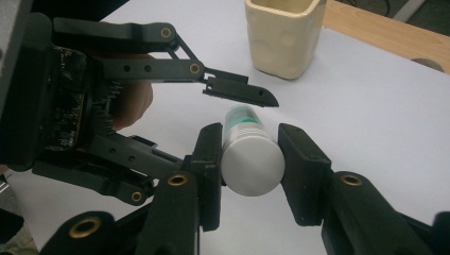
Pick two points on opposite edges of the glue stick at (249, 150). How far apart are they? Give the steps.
True span ≈ 2.2 cm
Opposite edges: (223, 150), (281, 150)
Apparent span = 281 - 223 = 58 px
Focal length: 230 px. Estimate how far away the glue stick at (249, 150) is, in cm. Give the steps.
Depth = focal length × true span / apparent span = 230 × 2.2 / 58 = 8.7 cm
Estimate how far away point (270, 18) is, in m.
0.257
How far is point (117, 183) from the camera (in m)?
0.121
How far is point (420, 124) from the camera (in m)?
0.273
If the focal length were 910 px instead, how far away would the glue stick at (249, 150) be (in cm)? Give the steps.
Depth = focal length × true span / apparent span = 910 × 2.2 / 58 = 34.5 cm
